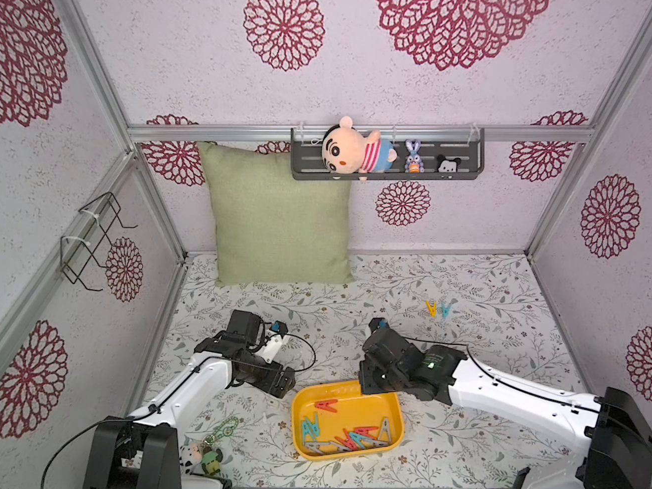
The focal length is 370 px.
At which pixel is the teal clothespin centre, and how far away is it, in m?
(357, 439), 0.845 m
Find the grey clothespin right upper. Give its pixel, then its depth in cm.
(385, 421), 87.1 cm
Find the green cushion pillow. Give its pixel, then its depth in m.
(306, 221), 1.001 m
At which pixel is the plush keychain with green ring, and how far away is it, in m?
(211, 456), 0.820 m
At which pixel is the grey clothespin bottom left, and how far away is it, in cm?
(313, 446), 83.6 cm
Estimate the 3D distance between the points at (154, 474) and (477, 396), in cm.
42.3
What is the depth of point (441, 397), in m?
0.570
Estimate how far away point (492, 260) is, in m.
1.233
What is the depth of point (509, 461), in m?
0.828
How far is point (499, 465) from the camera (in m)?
0.822
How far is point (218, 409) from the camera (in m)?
0.907
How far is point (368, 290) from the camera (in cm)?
114.4
